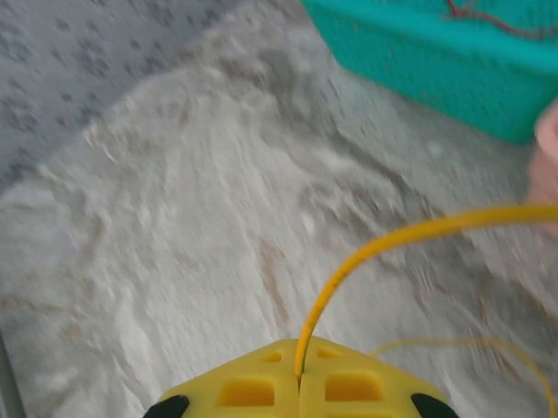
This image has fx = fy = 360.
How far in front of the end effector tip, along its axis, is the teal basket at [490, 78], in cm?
14.8 cm
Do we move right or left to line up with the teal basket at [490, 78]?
right
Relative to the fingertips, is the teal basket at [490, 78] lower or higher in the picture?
higher
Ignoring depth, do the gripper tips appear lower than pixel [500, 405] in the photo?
no
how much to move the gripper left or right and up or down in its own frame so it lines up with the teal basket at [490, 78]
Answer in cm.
11.1 cm to the right / 5.9 cm up
